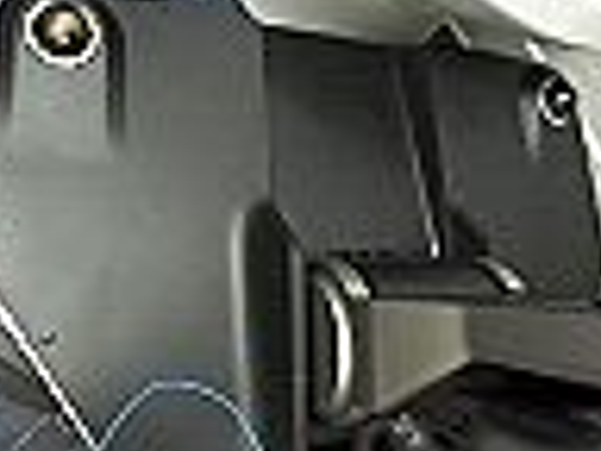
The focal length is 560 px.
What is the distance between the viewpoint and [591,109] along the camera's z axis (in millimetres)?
948

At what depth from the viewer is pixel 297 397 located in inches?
16.56

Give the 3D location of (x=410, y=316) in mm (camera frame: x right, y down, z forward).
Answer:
(68, 56, 349)

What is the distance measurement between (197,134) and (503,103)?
36.4cm

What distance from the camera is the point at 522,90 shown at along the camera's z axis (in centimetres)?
65.5

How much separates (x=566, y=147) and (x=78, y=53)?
0.542 metres

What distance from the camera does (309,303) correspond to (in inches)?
16.99

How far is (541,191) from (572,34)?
0.590ft

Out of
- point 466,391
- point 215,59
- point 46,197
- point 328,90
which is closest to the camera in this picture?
point 466,391

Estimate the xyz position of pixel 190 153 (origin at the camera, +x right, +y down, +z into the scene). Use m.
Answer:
(-0.091, -0.060, 0.465)

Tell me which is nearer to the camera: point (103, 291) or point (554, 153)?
point (103, 291)

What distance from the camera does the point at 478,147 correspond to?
1.989ft

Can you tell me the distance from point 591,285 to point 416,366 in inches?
14.93

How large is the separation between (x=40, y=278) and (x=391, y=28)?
1.724ft

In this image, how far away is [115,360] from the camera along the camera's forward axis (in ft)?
1.317

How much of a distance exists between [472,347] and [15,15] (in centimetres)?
40.2

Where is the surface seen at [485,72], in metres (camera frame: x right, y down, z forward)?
(0.208, -0.174, 0.638)

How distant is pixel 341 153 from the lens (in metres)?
0.569

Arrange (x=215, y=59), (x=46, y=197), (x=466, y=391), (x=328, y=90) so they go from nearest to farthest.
(x=466, y=391), (x=46, y=197), (x=215, y=59), (x=328, y=90)

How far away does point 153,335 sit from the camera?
1.371 feet

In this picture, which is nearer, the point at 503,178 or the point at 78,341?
the point at 78,341

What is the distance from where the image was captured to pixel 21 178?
1.324ft

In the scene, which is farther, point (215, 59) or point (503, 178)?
point (503, 178)
